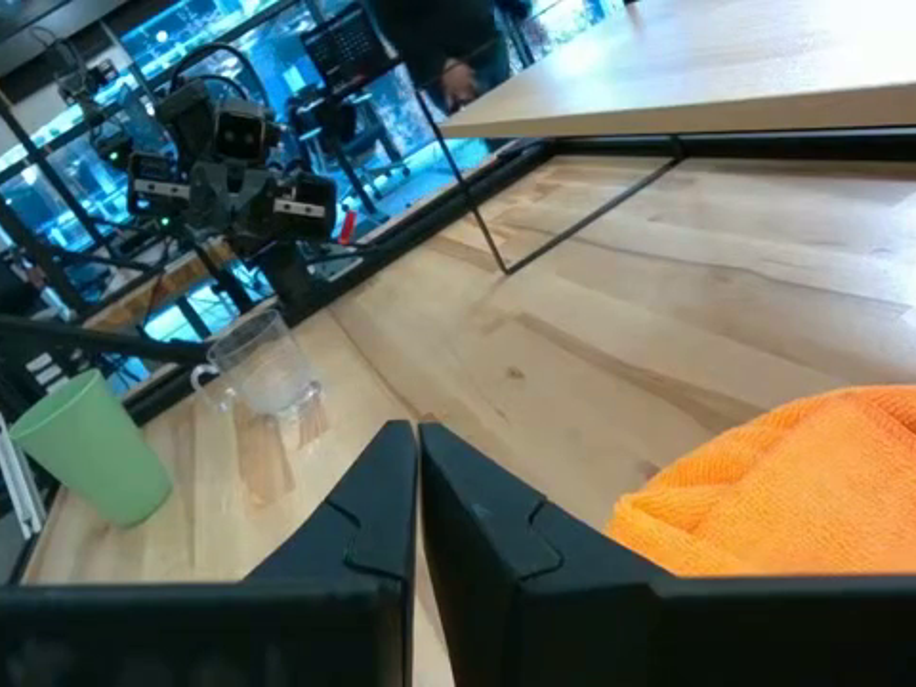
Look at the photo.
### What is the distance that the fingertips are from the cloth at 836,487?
16.1 cm

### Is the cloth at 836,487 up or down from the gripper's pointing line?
down

